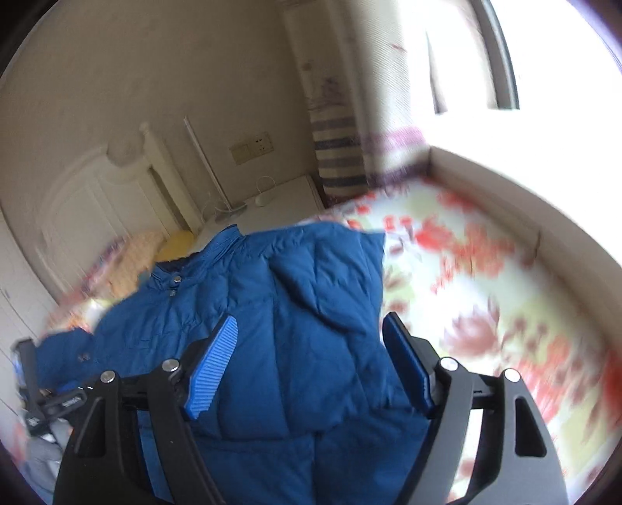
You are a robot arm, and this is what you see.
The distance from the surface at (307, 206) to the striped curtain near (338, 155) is 20 cm.
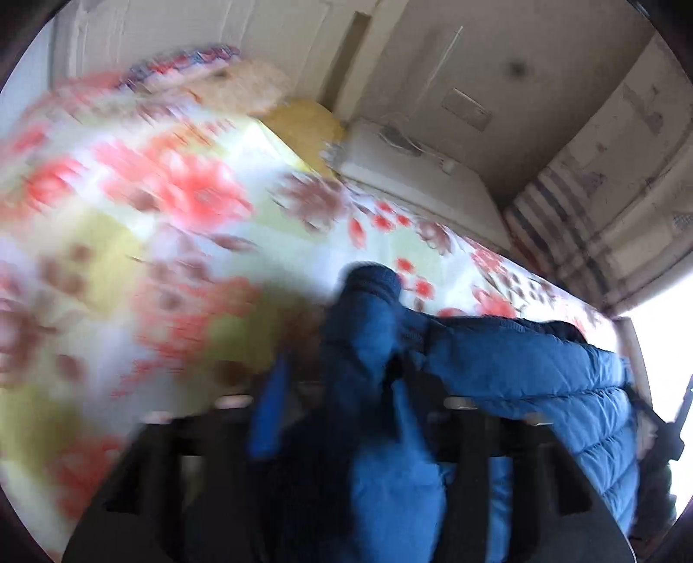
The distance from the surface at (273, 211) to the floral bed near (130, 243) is 12 cm.
